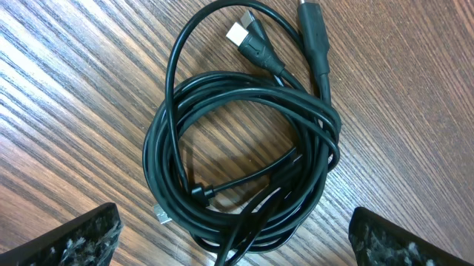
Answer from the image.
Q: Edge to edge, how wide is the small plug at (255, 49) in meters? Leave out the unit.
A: 0.011
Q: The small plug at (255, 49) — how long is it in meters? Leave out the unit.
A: 0.032
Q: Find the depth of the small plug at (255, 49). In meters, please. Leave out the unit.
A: 0.114
